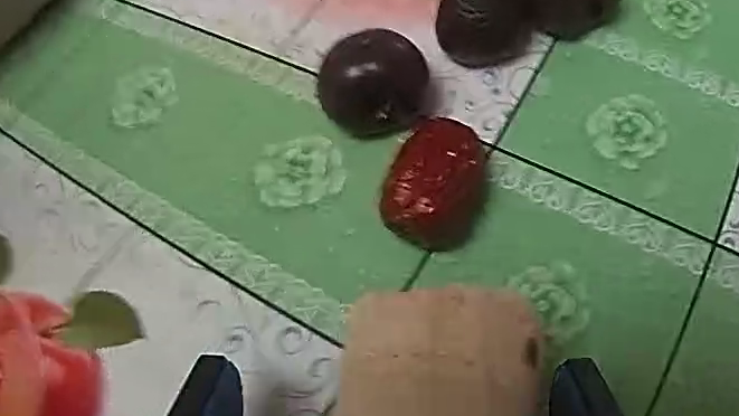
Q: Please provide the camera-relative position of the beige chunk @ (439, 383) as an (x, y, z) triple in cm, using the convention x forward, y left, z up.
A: 10.6, -0.8, -3.0
